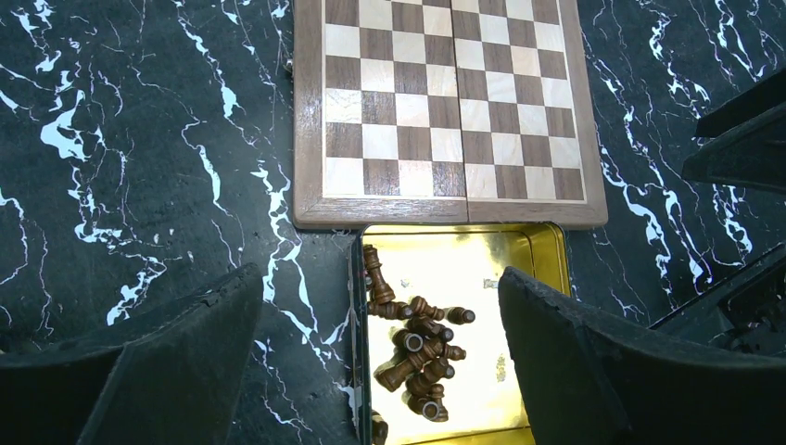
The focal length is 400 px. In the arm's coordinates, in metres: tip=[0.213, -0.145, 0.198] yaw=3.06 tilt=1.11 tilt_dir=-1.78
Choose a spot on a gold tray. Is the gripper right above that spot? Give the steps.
Gold tray: pixel (446, 261)
Where the gripper would land: (328, 295)
Gap right in the picture ≈ 0.100 m
Gap up in the picture ≈ 0.029 m
Picture right, in the arm's axes = (cos(yaw), sin(yaw)) = (cos(3.06), sin(3.06)) = (-0.997, 0.082)
Picture up, in the arm's axes = (-sin(yaw), cos(yaw)) = (-0.082, -0.997)
Move = gap right * picture right + gap up * picture up = 0.100 * (-0.997, 0.082) + 0.029 * (-0.082, -0.997) = (-0.102, -0.021) m
New position = tip + move = (0.213, -0.145) + (-0.102, -0.021) = (0.111, -0.166) m
Distance to move = sqrt((-0.102)^2 + (-0.021)^2) = 0.104 m
Lined up (within 0.02 m)? 0.104 >= 0.02, so no
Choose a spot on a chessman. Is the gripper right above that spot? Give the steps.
Chessman: pixel (421, 338)
Where the gripper would land: (328, 295)
Gap right in the picture ≈ 0.067 m
Gap up in the picture ≈ -0.033 m
Picture right, in the arm's axes = (cos(yaw), sin(yaw)) = (cos(3.06), sin(3.06)) = (-0.997, 0.082)
Picture up, in the arm's axes = (-sin(yaw), cos(yaw)) = (-0.082, -0.997)
Move = gap right * picture right + gap up * picture up = 0.067 * (-0.997, 0.082) + (-0.033) * (-0.082, -0.997) = (-0.064, 0.038) m
New position = tip + move = (0.213, -0.145) + (-0.064, 0.038) = (0.149, -0.107) m
Distance to move = sqrt((-0.064)^2 + 0.038^2) = 0.074 m
Lined up (within 0.02 m)? 0.074 >= 0.02, so no
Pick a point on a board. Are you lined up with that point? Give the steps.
Board: pixel (443, 138)
Where the gripper would land: (328, 295)
Gap right in the picture ≈ 0.091 m
Gap up in the picture ≈ 0.133 m
Picture right, in the arm's axes = (cos(yaw), sin(yaw)) = (cos(3.06), sin(3.06)) = (-0.997, 0.082)
Picture up, in the arm's axes = (-sin(yaw), cos(yaw)) = (-0.082, -0.997)
Move = gap right * picture right + gap up * picture up = 0.091 * (-0.997, 0.082) + 0.133 * (-0.082, -0.997) = (-0.102, -0.125) m
New position = tip + move = (0.213, -0.145) + (-0.102, -0.125) = (0.111, -0.270) m
Distance to move = sqrt((-0.102)^2 + (-0.125)^2) = 0.161 m
Lined up (within 0.02 m)? 0.161 >= 0.02, so no
